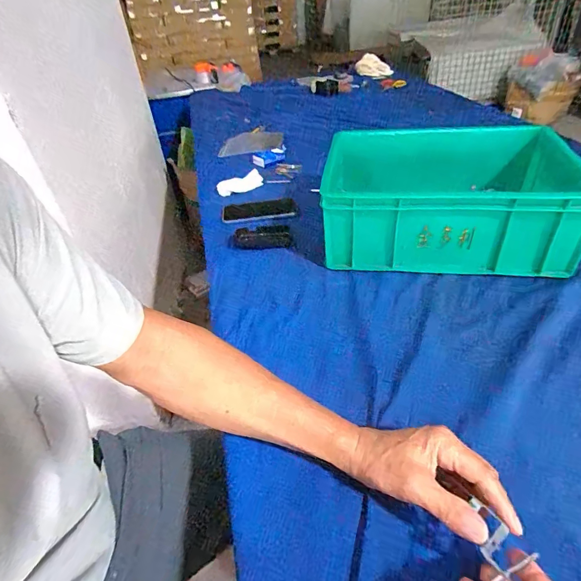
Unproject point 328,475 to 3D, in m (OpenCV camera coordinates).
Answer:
(0.040, 0.194, 0.414)

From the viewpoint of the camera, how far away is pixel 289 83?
70.21 inches

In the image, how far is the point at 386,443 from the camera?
362 millimetres

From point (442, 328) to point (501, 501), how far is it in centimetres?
33.2

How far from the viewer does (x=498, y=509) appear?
0.314 meters

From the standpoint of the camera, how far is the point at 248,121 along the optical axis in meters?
1.701

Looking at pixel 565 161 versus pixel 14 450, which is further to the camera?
pixel 565 161

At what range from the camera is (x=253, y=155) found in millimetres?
1123

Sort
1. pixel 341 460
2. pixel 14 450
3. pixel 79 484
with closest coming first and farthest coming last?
1. pixel 14 450
2. pixel 79 484
3. pixel 341 460

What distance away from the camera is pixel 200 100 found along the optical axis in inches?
73.66

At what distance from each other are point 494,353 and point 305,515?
0.355 m

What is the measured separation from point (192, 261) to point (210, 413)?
1.520 meters

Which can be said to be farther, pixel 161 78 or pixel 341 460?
pixel 161 78

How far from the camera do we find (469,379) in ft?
1.912

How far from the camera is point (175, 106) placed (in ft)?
6.357

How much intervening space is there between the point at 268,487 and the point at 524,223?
20.37 inches

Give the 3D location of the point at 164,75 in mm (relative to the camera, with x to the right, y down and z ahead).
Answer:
(-741, -1267, 2331)

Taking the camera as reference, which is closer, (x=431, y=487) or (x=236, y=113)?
(x=431, y=487)

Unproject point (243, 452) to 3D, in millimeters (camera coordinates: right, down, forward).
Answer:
(-52, 179, 438)

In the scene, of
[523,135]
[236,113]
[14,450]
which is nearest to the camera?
[14,450]

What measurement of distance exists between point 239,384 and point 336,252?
1.179ft

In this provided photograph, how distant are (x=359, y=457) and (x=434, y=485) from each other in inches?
2.65

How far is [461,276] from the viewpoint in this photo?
645 millimetres
